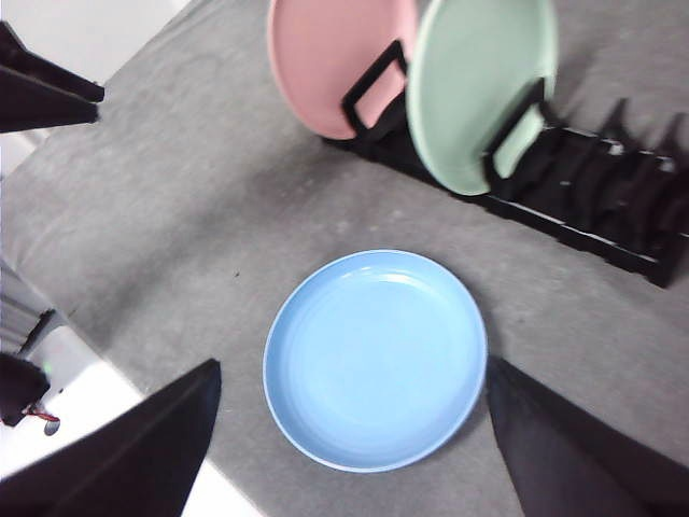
To center on the black rack at x=608, y=196, the arm must translate right.
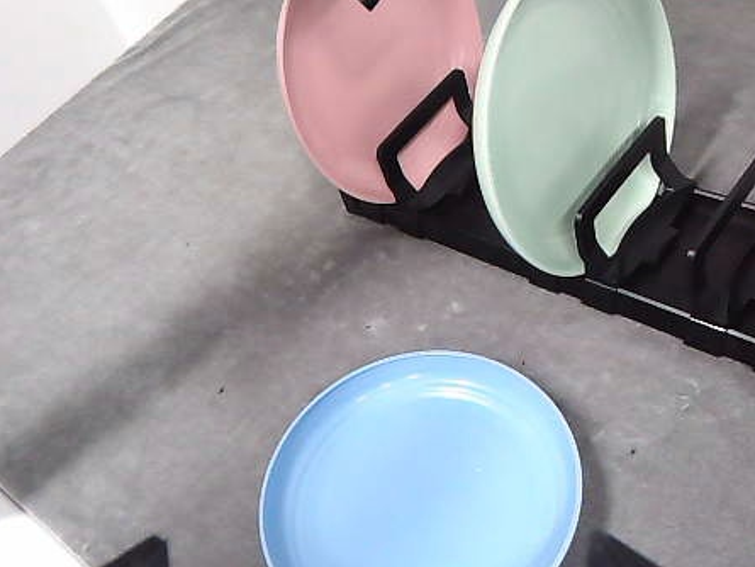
To center on the pale green plate at x=579, y=63, the arm must translate right.
